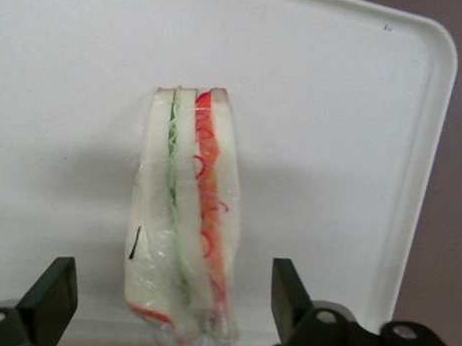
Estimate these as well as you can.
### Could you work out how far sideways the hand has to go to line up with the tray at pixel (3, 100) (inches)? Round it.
left by 4

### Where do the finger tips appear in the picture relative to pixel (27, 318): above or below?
above

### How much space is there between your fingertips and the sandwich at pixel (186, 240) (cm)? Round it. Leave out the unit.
4

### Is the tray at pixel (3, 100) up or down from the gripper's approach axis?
up

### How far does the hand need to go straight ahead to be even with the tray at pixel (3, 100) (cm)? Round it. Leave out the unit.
9

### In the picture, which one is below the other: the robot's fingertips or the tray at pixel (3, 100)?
the robot's fingertips

